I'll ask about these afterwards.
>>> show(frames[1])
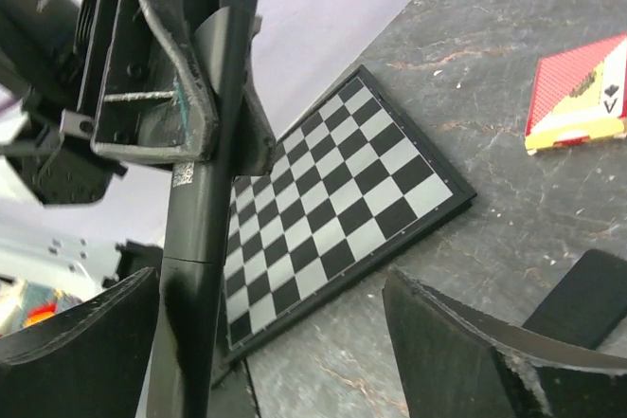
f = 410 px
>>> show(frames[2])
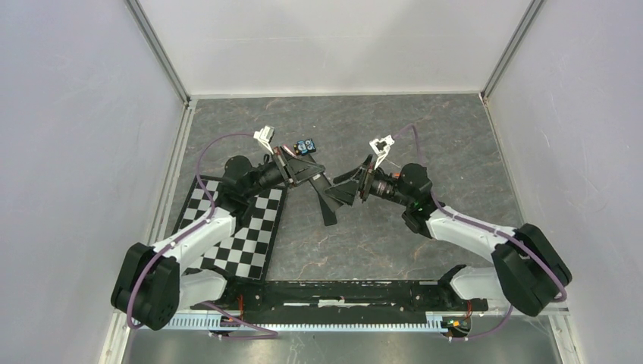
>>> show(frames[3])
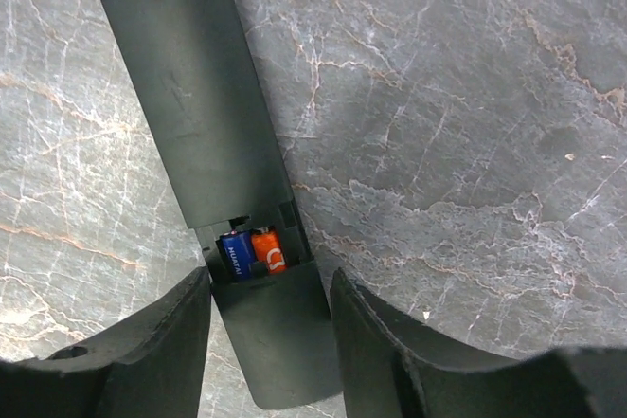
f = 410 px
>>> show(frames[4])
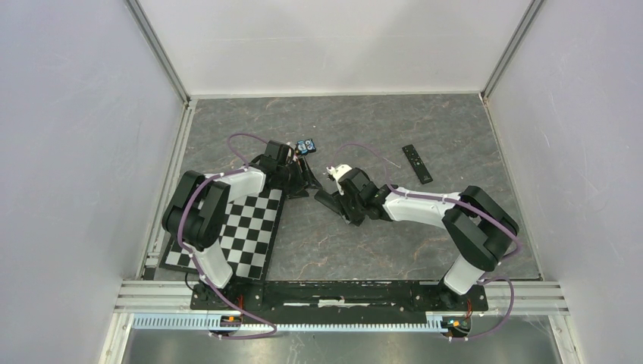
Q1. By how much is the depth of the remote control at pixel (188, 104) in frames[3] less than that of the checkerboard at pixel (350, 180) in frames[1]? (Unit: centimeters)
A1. 33.8 cm

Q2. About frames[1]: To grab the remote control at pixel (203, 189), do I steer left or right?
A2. left

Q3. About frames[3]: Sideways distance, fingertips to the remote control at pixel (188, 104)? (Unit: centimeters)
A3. 2.5 cm to the left

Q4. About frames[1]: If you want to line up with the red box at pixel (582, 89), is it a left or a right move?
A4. right

